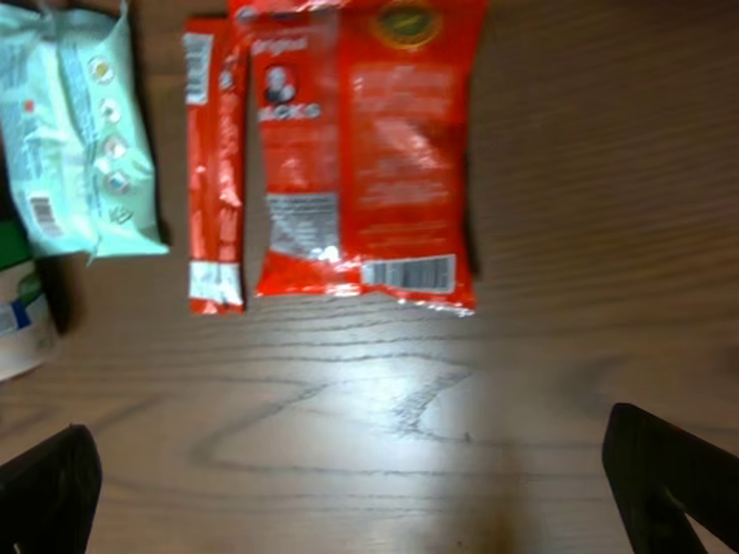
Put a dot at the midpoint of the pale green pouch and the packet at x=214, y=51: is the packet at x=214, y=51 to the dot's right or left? Right.
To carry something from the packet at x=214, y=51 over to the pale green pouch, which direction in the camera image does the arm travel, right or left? Left.
